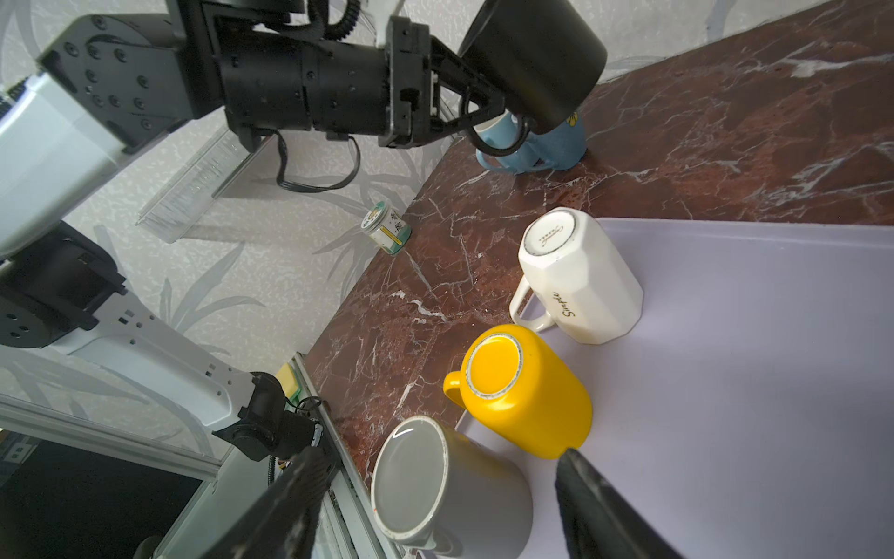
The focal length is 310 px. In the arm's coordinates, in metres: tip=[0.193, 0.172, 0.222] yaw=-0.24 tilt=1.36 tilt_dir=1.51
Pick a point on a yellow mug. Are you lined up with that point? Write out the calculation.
Yellow mug: pixel (519, 391)
Spot straight below the gripper: below the picture
Offset right in the picture ≈ -0.018 m
Offset up in the picture ≈ 0.080 m
Picture right, in the arm's axes = (cos(yaw), sin(yaw)) = (cos(-0.24), sin(-0.24)) = (0.971, -0.238)
Picture up, in the arm's axes = (-sin(yaw), cos(yaw)) = (0.238, 0.971)
Move = offset right × picture right + offset up × picture up = -0.018 × (0.971, -0.238) + 0.080 × (0.238, 0.971) = (0.002, 0.082) m
New position = tip + move = (0.193, 0.172) + (0.002, 0.082) = (0.195, 0.254) m
Length of the move = √(0.002² + 0.082²) = 0.082 m
Lined up (within 0.02 m)? 0.082 ≥ 0.02, so no
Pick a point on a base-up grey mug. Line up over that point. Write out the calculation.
Base-up grey mug: pixel (451, 495)
Spot straight below the gripper: below the picture
Offset right in the picture ≈ -0.075 m
Offset up in the picture ≈ 0.028 m
Picture right, in the arm's axes = (cos(yaw), sin(yaw)) = (cos(-0.24), sin(-0.24)) = (0.971, -0.238)
Picture up, in the arm's axes = (-sin(yaw), cos(yaw)) = (0.238, 0.971)
Move = offset right × picture right + offset up × picture up = -0.075 × (0.971, -0.238) + 0.028 × (0.238, 0.971) = (-0.066, 0.045) m
New position = tip + move = (0.193, 0.172) + (-0.066, 0.045) = (0.127, 0.217) m
Length of the move = √((-0.066)² + 0.045²) = 0.080 m
Lined up already (within 0.02 m)? 0.080 ≥ 0.02, so no
